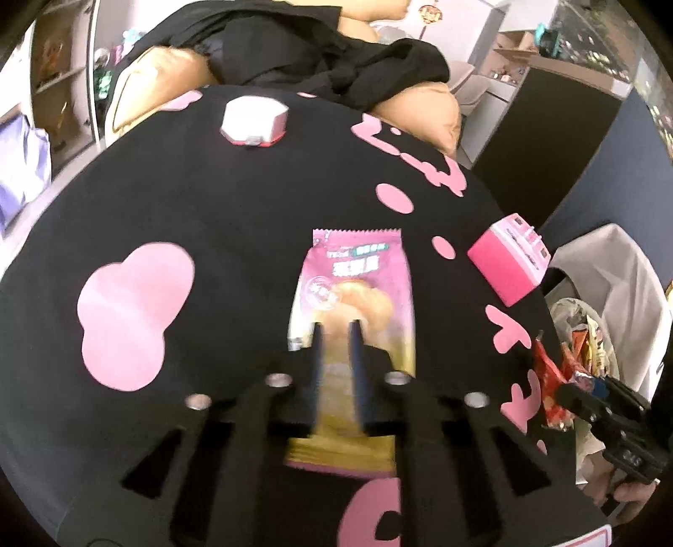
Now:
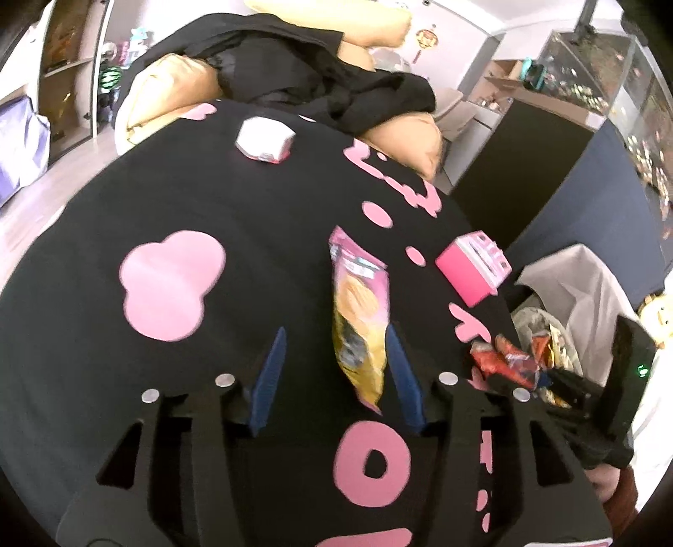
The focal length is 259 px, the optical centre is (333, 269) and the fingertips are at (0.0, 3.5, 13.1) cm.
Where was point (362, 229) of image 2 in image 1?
[376, 218]
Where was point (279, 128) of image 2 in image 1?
[270, 105]
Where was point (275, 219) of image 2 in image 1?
[261, 216]
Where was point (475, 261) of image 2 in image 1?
[515, 252]
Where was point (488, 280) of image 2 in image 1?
[530, 274]
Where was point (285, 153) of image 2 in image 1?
[278, 133]
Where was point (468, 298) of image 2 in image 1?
[507, 296]
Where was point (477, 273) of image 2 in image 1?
[517, 265]
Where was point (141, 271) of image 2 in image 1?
[98, 302]
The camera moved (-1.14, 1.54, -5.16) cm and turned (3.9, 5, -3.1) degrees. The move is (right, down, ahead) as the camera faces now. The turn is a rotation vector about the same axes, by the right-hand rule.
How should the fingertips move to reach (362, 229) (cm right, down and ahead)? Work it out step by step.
Match in image 1: (376, 218)
Lens distortion: small
Corrected for the turn = (376, 218) rotated by (-3.9, -5, 3.1) degrees = (355, 238)
Disparity in y = 238 − 229 = 9 px, too small to triangulate
Depth by eye ≈ 27.2 cm
Right of the camera = (x − centre x) × depth / focal length = (362 − 333) × 27.2 / 259 = 3.0 cm
Down from the camera = (y − centre y) × depth / focal length = (229 − 269) × 27.2 / 259 = -4.2 cm
Offset = (right, down, depth) − fingertips = (3.0, -4.2, 27.2) − (0.0, 3.5, 13.1) = (3.0, -7.7, 14.1) cm
Between the fingers? no
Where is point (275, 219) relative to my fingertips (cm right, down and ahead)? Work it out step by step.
Match in image 1: (261, 216)
Lens distortion: small
Corrected for the turn = (261, 216) rotated by (-3.9, -5, 3.1) degrees = (240, 228)
Disparity in x = 240 − 275 = -35 px
Pixels from centre = 240 − 333 = -93 px
Depth = (focal length × move right − pixels from centre × move ahead) / disparity = (259 × (-1.14) − (-93) × (-5.16)) / (-35) = (-295.26 − 479.88) / (-35) = -775.14 / (-35) = 22.1 cm
Right of the camera ≈ -5.1 cm
Down from the camera ≈ -4.4 cm
Offset = (right, down, depth) − fingertips = (-5.1, -4.4, 22.1) − (0.0, 3.5, 13.1) = (-5.1, -7.9, 9.0) cm
Between the fingers? no
